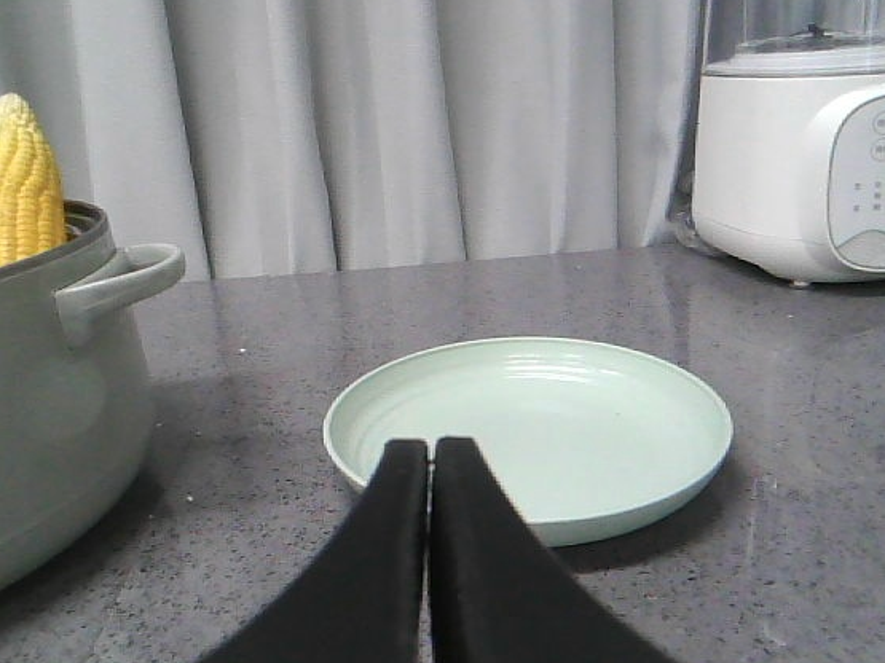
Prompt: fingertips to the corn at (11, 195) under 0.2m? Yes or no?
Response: No.

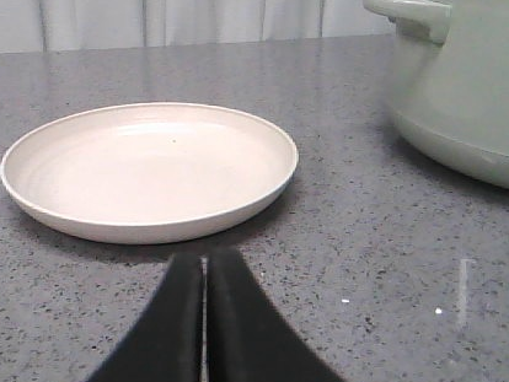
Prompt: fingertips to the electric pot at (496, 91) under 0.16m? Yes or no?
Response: No.

